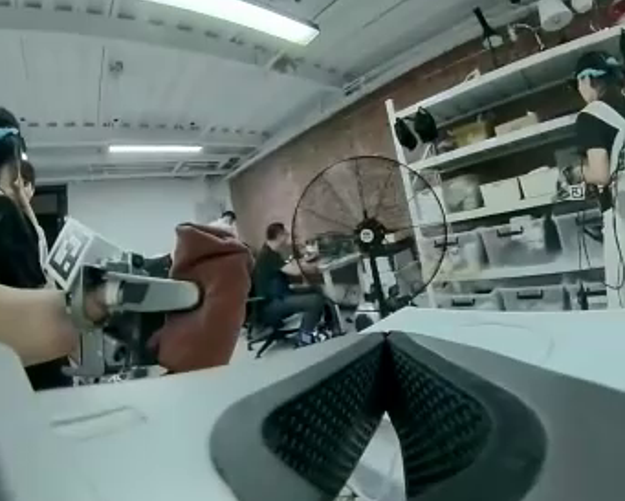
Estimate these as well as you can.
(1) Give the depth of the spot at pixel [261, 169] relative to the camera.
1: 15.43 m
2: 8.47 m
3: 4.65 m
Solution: 3
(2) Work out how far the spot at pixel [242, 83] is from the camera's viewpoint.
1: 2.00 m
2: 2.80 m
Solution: 2
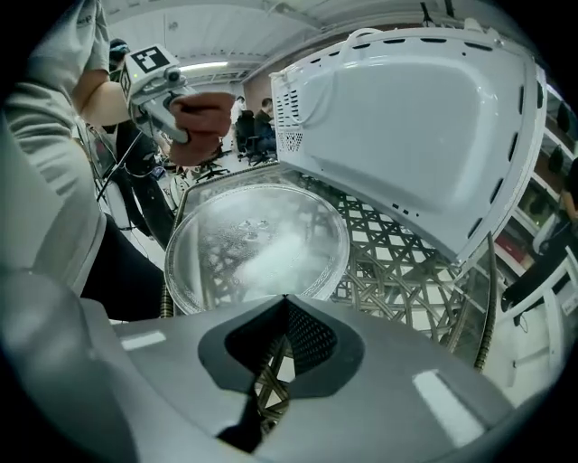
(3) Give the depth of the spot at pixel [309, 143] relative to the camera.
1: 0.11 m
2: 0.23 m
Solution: 2
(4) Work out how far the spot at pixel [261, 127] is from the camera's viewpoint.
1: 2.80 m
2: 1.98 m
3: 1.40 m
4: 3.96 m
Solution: 2
